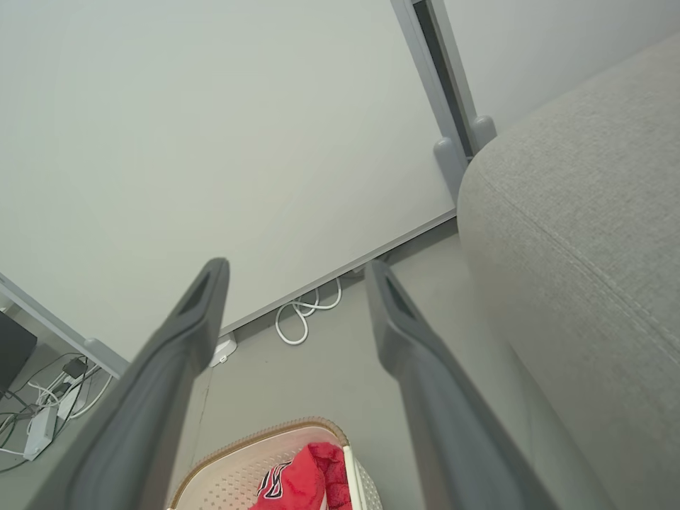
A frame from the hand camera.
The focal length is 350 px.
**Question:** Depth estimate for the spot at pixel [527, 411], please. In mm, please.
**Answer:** approx. 519 mm

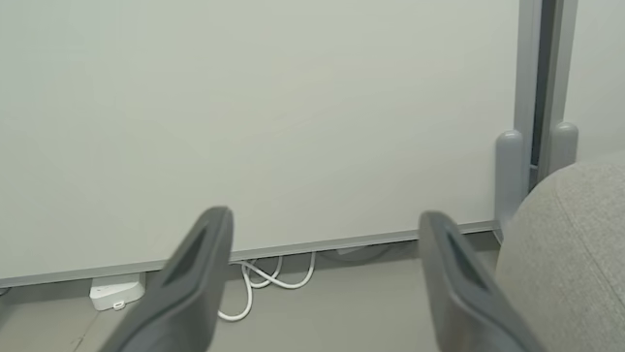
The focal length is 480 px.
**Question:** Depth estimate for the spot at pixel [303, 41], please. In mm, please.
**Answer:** approx. 648 mm

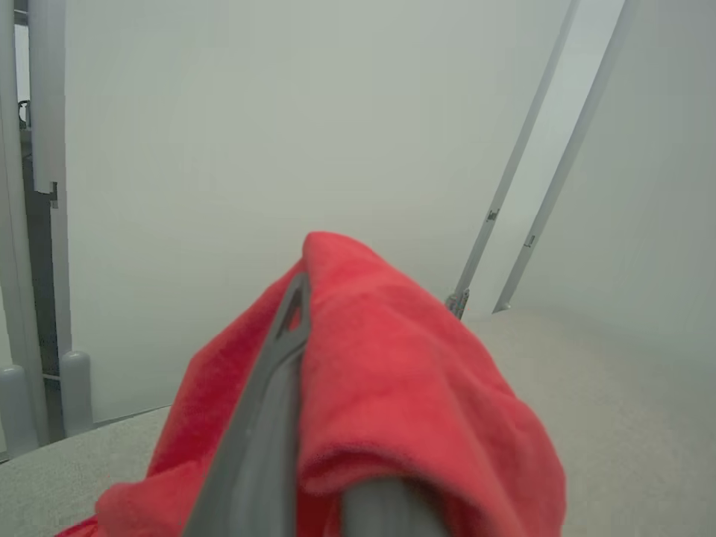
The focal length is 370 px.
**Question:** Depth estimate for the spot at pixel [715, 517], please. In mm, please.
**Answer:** approx. 378 mm

